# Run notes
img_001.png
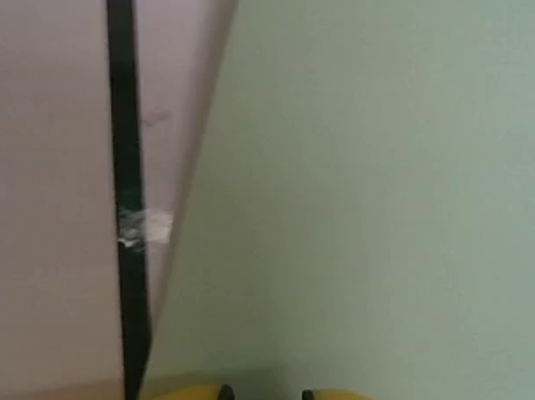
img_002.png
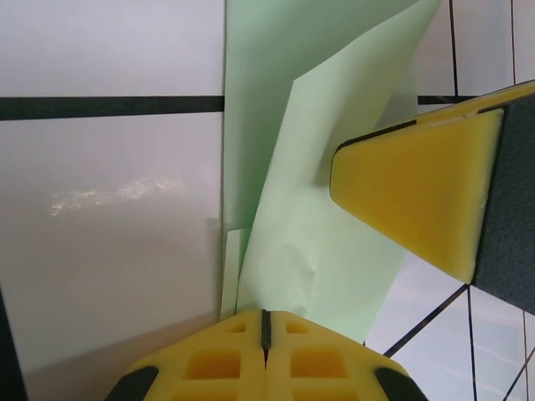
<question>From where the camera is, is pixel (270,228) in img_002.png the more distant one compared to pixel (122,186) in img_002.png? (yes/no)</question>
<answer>yes</answer>
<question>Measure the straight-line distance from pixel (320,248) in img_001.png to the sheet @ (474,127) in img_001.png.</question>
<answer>around 3.2 cm</answer>
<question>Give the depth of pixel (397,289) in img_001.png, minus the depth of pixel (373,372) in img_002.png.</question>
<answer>4.4 cm</answer>
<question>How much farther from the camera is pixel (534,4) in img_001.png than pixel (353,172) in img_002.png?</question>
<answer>2.5 cm</answer>
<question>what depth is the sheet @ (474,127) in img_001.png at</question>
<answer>around 10.9 cm</answer>
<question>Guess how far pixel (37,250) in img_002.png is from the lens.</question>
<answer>around 6.3 cm</answer>
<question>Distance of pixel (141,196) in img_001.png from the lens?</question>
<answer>around 9.1 cm</answer>
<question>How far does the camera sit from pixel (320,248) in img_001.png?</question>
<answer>around 10.1 cm</answer>
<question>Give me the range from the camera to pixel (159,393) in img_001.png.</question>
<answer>around 9.3 cm</answer>
